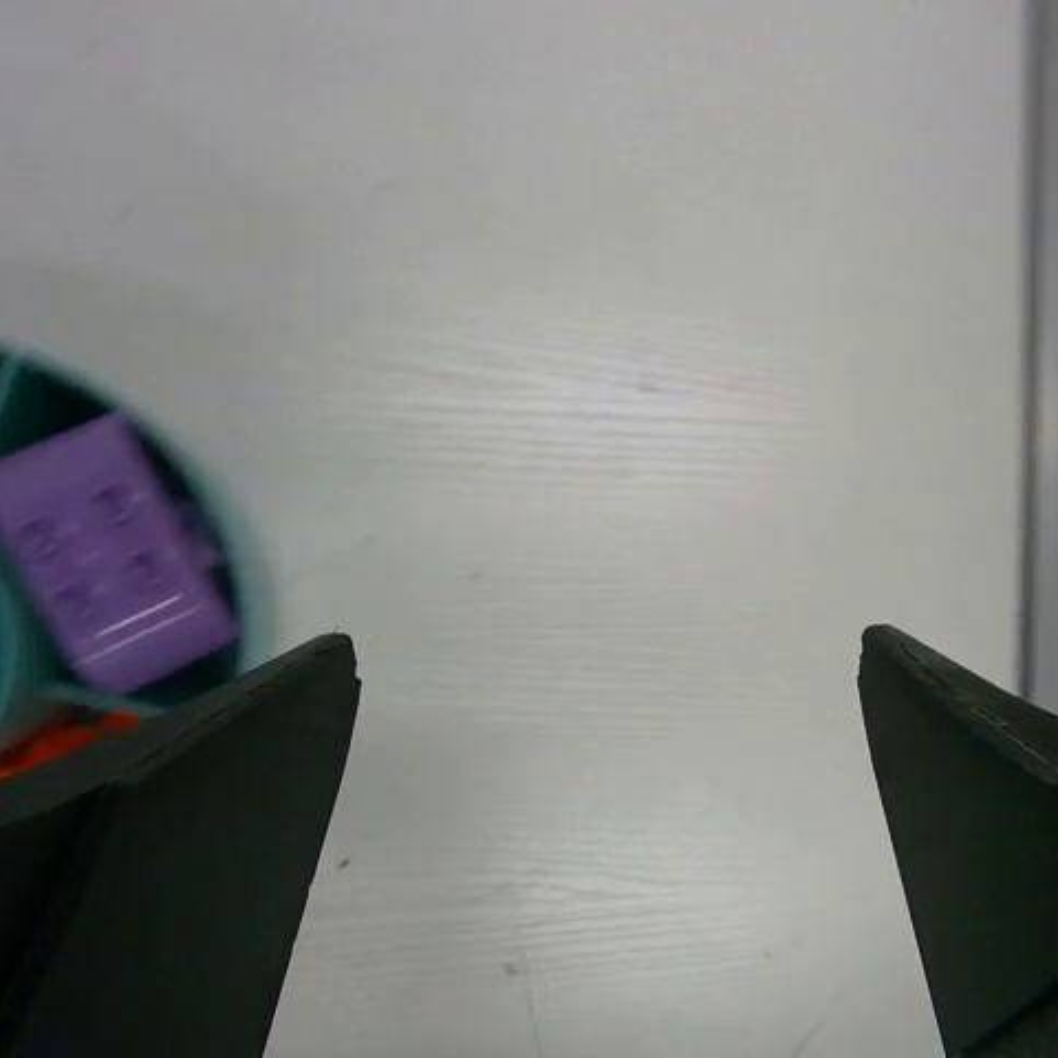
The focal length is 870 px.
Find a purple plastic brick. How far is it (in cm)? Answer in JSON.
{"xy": [87, 523], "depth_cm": 19.3}
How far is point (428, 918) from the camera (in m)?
0.316
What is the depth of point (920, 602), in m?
0.377
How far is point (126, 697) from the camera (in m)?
0.203
